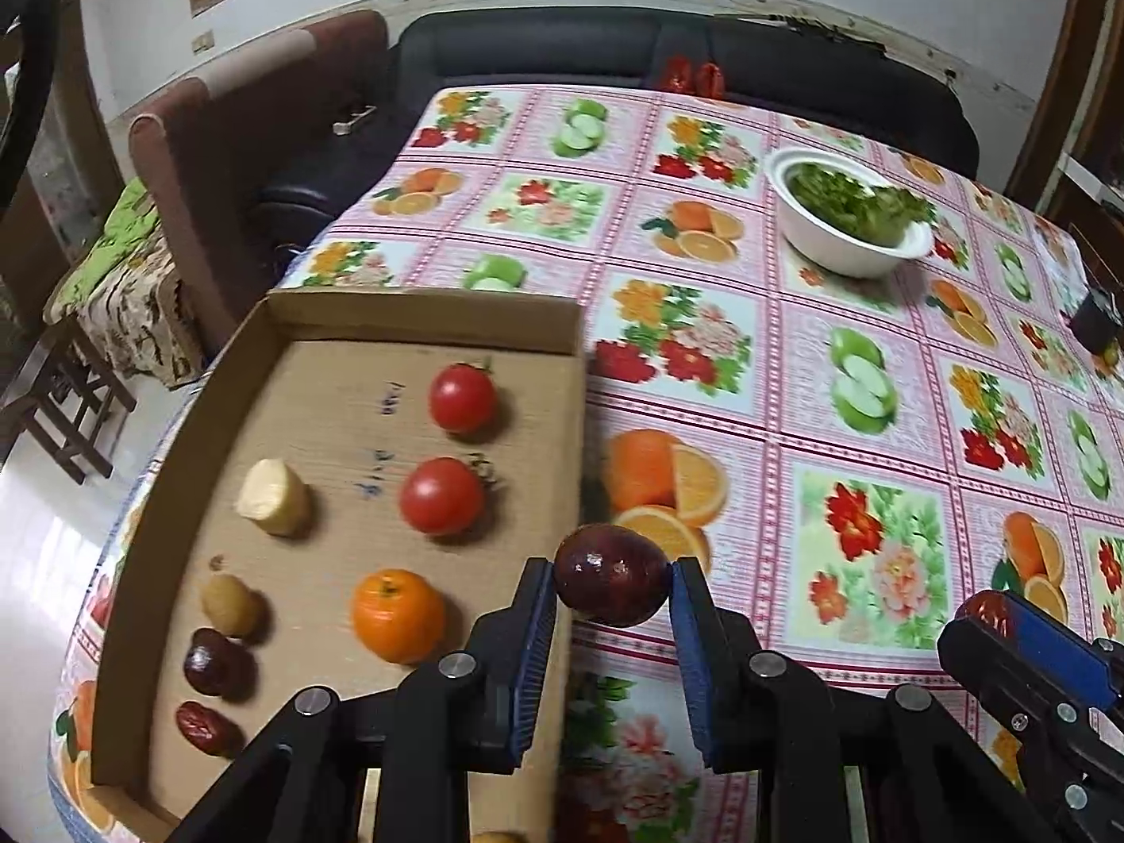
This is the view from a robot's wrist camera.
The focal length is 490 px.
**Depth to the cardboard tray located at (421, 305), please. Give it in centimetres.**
Around 24.7 cm

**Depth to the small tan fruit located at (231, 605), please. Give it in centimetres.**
Around 15.2 cm

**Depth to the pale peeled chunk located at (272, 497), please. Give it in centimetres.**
Around 17.5 cm

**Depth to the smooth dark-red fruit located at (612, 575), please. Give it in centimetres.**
Around 10.8 cm

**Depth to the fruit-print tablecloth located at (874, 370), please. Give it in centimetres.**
Around 28.4 cm

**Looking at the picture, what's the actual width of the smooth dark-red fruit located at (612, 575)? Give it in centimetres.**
Around 2.9 cm

